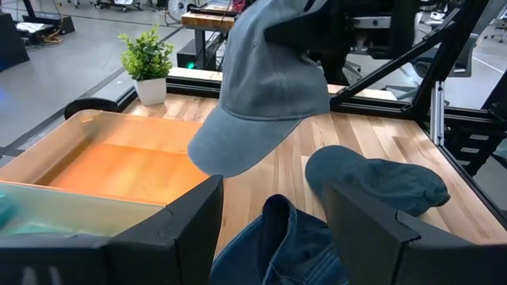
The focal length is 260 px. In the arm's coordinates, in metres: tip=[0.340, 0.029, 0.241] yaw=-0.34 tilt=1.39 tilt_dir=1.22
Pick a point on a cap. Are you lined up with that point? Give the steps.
Cap: pixel (265, 88)
Where the gripper would land if it went straight down: below the picture
Error right in the picture ≈ 0.001 m
Error up in the picture ≈ 0.171 m
Picture right, in the arm's axes = (cos(yaw), sin(yaw)) = (cos(-0.34), sin(-0.34)) = (0.943, -0.333)
Picture up, in the arm's axes = (-sin(yaw), cos(yaw)) = (0.333, 0.943)
Move = error right · picture right + error up · picture up = 0.001 · (0.943, -0.333) + 0.171 · (0.333, 0.943) = (0.058, 0.161) m
Goal = tip + move = (0.340, 0.029) + (0.058, 0.161) = (0.398, 0.190) m
Length of the move = √(0.058² + 0.161²) = 0.171 m
Lined up (within 0.02 m)? 0.171 ≥ 0.02, so no
